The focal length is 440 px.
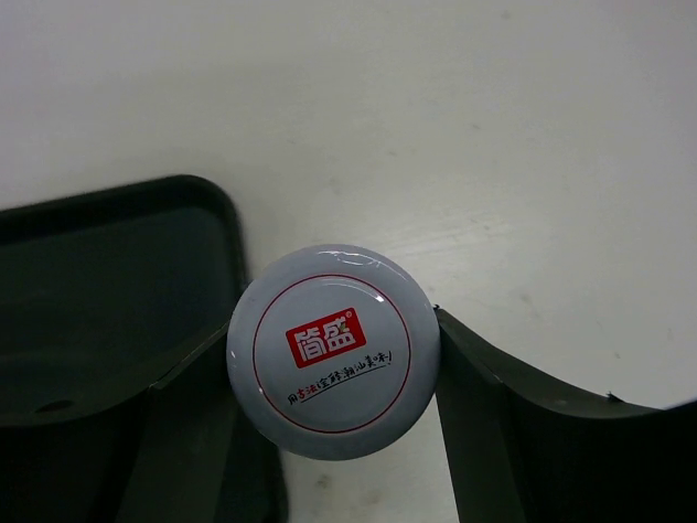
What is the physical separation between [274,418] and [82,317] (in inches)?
8.92

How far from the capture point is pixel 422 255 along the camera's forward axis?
0.946 ft

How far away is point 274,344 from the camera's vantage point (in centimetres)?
12.0

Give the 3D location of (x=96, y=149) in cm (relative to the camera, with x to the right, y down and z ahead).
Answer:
(-17.8, -7.9, 30.4)

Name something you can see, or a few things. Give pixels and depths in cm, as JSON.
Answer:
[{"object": "held short jar", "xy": [333, 350], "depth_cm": 12.0}, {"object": "black tray", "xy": [96, 273], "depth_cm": 28.9}]

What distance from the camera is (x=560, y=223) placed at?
0.953 feet

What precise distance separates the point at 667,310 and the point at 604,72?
17.3cm

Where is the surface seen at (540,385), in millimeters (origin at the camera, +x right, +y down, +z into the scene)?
(36, 23, 80)

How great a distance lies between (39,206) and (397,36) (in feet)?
0.883

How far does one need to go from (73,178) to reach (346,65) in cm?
20.8

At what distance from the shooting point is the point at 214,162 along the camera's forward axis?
30.1 cm

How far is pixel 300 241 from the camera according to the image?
0.291 metres

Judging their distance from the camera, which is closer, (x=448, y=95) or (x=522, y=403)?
(x=522, y=403)

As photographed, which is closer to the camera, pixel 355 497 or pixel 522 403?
pixel 522 403

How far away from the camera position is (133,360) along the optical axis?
28.0cm

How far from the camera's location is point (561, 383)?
81 millimetres

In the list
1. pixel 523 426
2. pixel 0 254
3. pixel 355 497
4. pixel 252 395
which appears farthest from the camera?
pixel 0 254

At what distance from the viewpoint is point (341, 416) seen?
12.0 cm
